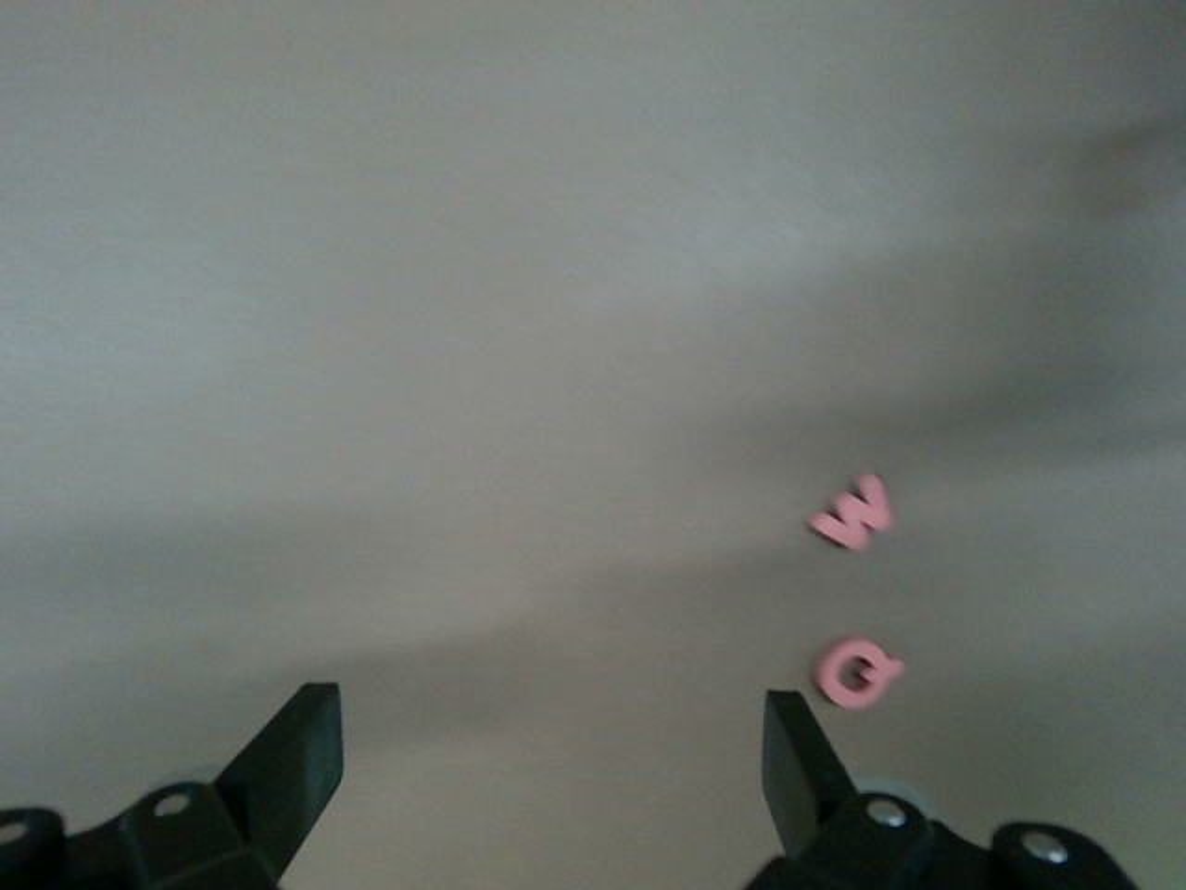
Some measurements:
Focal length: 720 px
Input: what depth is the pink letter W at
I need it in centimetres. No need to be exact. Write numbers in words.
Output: Thirty-two centimetres
